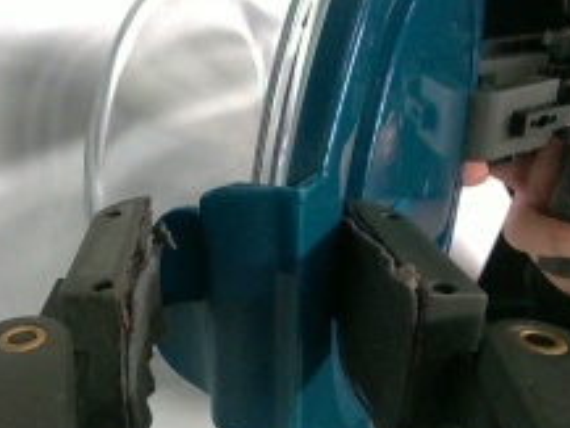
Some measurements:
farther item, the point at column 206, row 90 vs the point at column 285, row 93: The point at column 206, row 90.
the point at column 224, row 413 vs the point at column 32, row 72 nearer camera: The point at column 224, row 413.
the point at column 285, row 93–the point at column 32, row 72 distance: 12.2 cm.
